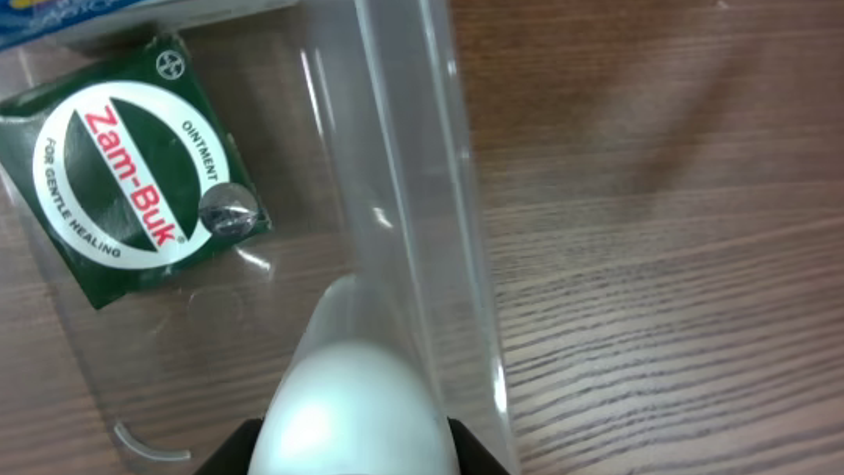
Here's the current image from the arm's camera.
How broad is the green pack in cm? No need to be exact. Spell it out.
Answer:
six centimetres
Quick one: depth of the green pack in cm? No need to be exact. Spell it out.
Answer:
fifteen centimetres
